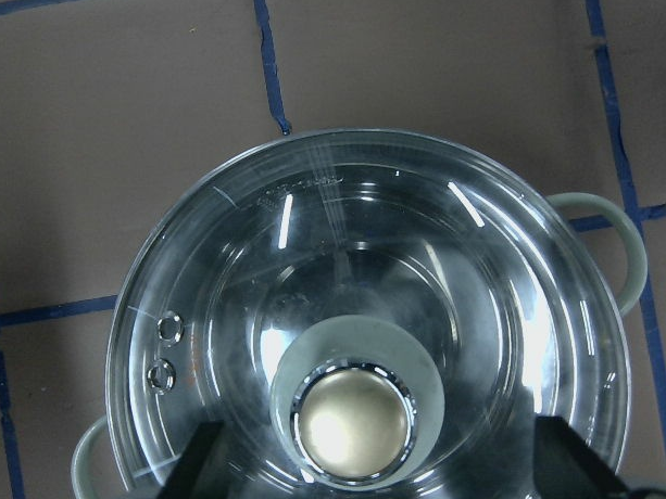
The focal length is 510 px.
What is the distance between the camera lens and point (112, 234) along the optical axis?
0.38 metres

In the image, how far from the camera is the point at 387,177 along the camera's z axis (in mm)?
260

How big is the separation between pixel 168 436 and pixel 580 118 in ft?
1.12

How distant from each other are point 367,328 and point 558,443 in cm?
8.7

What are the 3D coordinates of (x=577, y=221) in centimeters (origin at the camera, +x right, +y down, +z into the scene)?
(17.6, -2.0, 36.2)

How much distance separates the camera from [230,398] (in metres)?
0.30

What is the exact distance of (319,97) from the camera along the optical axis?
374mm

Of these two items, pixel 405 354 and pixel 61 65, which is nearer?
pixel 405 354

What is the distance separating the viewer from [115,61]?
383 mm

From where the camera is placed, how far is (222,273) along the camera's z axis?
0.943ft

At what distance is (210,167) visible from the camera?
14.90 inches

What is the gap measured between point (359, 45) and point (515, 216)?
0.657ft

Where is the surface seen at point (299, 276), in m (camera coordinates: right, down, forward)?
(-0.021, 0.017, 0.319)

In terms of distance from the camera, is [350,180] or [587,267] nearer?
[587,267]

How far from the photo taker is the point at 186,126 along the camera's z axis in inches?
14.93

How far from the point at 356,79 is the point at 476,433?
0.839 feet

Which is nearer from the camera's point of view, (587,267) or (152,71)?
(587,267)

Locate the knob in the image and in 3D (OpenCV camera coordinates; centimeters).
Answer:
(352,422), at (0.7, 5.9, 17.3)
